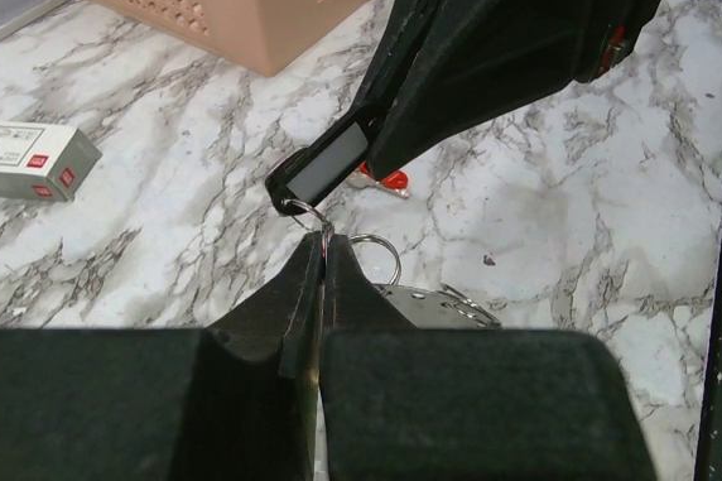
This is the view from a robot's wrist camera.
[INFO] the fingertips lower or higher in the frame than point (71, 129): Lower.
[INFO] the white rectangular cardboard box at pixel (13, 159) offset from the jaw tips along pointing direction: 6.8 in.
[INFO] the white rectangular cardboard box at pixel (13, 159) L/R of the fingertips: Left.
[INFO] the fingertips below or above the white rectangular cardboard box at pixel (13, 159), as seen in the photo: Below.
